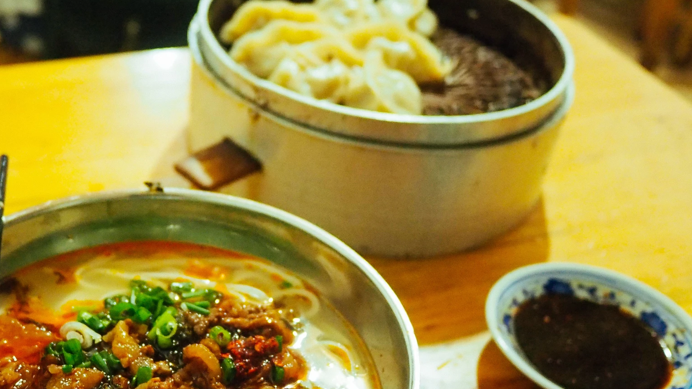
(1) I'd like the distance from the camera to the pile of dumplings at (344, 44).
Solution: Estimated at 53.4 cm.
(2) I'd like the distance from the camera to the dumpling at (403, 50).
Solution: Estimated at 53.5 cm.
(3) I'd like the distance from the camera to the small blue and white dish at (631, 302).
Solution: Estimated at 45.9 cm.
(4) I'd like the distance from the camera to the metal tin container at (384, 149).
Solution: Estimated at 45.4 cm.
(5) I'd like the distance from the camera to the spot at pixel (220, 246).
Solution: Estimated at 43.0 cm.
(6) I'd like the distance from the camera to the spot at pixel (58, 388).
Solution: Estimated at 36.5 cm.
